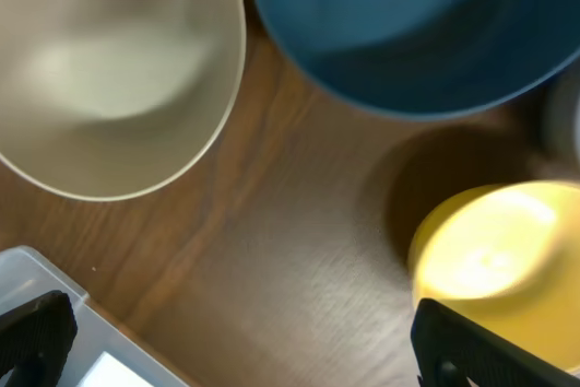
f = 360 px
Question: Which vertical rule-of-thirds line is the dark blue bowl at (422, 59) farther from: left or right?
1. right
2. left
Answer: 2

Question: Which way does the dark blue bowl at (422, 59) travel if it's shoved outward, away from the photo's middle, left or right?
1. left
2. right
Answer: 2

